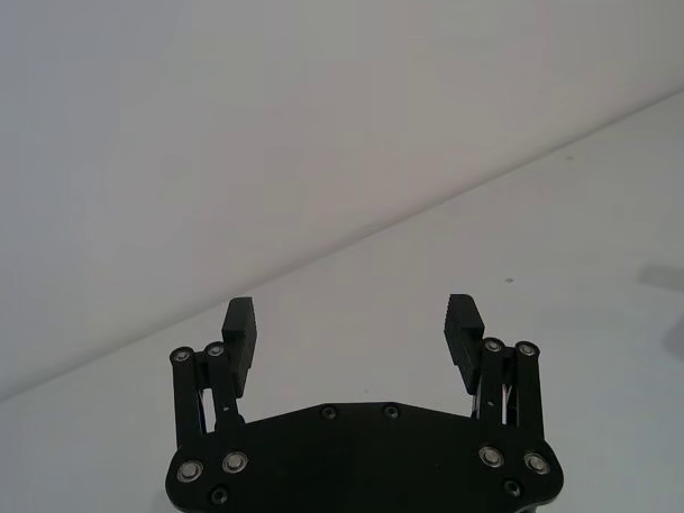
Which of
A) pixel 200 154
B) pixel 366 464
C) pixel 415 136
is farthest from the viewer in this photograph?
pixel 415 136

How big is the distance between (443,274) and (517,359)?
22.8 cm

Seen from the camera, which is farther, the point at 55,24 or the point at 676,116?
the point at 676,116

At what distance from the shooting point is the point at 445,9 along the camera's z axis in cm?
39.1

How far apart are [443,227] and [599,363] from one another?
0.635 ft

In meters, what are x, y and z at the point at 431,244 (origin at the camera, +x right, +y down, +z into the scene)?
(0.083, -0.011, 0.409)

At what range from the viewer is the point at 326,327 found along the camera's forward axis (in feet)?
1.104

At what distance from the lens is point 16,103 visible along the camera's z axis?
292mm

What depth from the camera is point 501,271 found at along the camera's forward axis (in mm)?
362

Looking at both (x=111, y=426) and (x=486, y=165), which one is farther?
(x=486, y=165)

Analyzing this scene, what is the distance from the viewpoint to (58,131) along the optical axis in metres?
0.310

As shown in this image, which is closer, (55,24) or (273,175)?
(55,24)

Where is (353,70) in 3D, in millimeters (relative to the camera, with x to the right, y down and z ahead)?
(10, -161, 382)

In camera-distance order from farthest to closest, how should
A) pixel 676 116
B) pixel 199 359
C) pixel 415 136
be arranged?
pixel 676 116, pixel 415 136, pixel 199 359

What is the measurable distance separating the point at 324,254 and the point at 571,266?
0.223 metres

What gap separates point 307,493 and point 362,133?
359 mm

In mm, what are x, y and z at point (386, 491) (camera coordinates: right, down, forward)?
(10, 52, 96)

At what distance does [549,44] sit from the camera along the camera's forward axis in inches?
18.02

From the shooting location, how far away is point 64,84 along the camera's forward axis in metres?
0.300

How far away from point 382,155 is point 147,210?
221 mm

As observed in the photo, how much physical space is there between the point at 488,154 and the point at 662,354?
0.932 ft

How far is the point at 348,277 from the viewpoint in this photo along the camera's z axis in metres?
0.385

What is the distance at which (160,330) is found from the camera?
40.7cm
